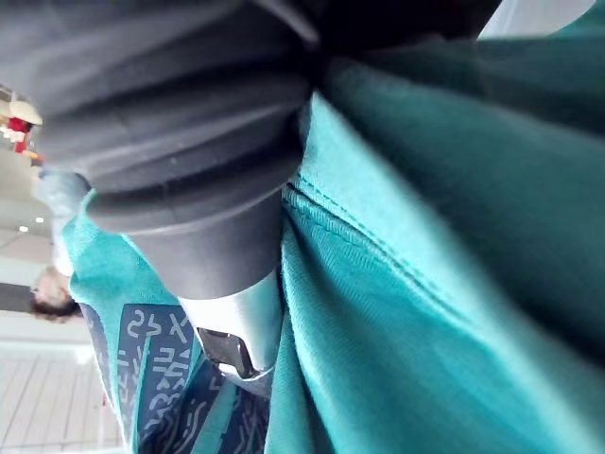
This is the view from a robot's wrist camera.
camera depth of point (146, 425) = 10 cm.
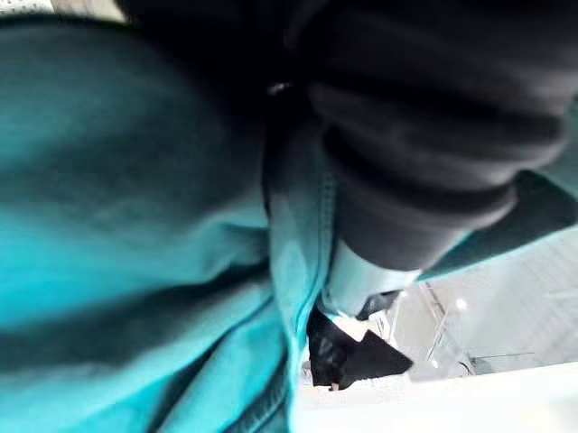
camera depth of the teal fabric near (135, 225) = 8 cm.
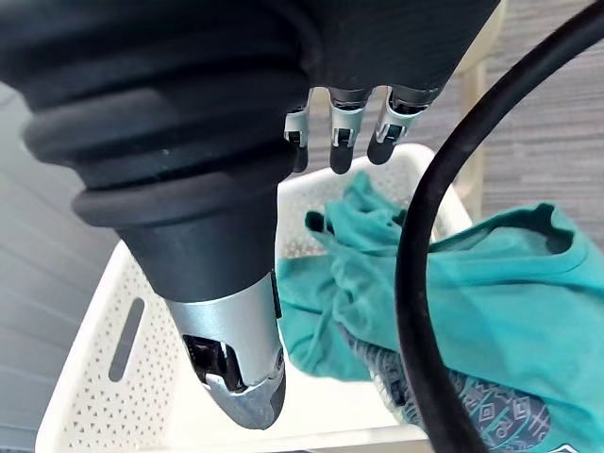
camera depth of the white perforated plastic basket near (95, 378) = 29 cm.
